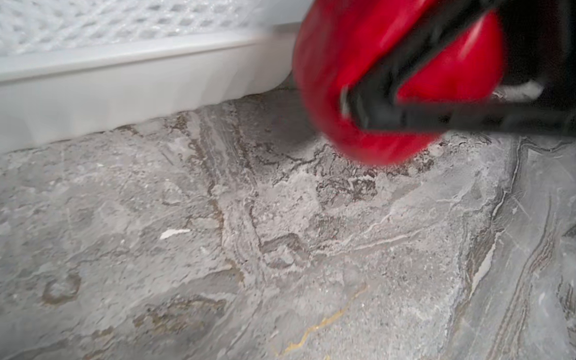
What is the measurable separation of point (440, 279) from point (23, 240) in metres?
0.234

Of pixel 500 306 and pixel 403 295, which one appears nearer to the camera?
pixel 403 295

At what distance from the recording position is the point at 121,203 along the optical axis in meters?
0.173

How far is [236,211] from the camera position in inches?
7.67

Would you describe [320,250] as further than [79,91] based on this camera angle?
Yes

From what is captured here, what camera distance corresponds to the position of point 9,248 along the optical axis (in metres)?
0.147

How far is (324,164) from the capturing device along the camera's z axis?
235 millimetres

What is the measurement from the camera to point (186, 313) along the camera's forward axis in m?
0.161

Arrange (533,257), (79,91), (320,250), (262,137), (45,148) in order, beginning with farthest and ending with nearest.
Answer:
(533,257) > (262,137) > (320,250) > (45,148) > (79,91)

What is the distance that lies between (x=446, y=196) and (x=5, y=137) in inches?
10.72

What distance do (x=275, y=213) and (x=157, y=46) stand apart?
0.100 meters

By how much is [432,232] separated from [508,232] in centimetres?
8.5

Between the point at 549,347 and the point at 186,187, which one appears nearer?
the point at 186,187

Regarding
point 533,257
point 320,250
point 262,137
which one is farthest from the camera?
point 533,257

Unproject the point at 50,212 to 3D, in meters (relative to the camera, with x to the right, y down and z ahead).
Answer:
(-0.107, 0.014, 0.159)

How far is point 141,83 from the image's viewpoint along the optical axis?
6.46 inches

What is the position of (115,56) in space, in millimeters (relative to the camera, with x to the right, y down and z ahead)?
(-65, -43, 138)

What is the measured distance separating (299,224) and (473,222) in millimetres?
152

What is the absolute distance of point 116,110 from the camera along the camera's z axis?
0.174 m

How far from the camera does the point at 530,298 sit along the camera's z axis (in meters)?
0.255

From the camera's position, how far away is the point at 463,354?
209 mm

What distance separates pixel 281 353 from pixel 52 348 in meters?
0.098

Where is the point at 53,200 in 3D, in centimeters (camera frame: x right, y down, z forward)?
(-10.7, 1.0, 16.2)
